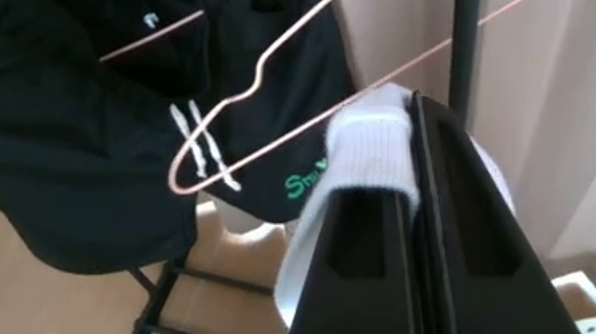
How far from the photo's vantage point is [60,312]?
5.113ft

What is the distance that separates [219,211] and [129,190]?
0.695 m

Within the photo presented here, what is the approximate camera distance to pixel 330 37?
0.698m

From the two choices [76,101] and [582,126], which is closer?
[76,101]

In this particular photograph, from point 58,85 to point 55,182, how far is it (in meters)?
0.145

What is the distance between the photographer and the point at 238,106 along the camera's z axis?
2.370 ft

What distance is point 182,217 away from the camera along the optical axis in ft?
2.733

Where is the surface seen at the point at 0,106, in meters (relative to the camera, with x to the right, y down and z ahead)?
(-0.296, -0.062, 0.565)

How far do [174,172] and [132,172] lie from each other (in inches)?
3.02

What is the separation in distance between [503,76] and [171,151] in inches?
19.27

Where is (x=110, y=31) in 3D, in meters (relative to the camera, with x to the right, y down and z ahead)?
(-0.198, -0.146, 0.583)

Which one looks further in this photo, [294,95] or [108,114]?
[294,95]

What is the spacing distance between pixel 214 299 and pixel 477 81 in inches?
39.53

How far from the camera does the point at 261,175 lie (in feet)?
2.663

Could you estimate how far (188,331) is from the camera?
57.03 inches

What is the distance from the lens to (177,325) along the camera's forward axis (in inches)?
57.86

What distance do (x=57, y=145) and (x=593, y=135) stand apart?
78.3cm

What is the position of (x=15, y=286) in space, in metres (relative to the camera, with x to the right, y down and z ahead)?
(-0.800, 0.340, 1.635)

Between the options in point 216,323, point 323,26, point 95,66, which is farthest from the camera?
point 216,323

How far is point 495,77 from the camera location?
764 mm

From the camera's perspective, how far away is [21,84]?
21.89 inches

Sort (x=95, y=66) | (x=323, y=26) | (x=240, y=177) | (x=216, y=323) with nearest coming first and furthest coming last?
(x=95, y=66) → (x=323, y=26) → (x=240, y=177) → (x=216, y=323)
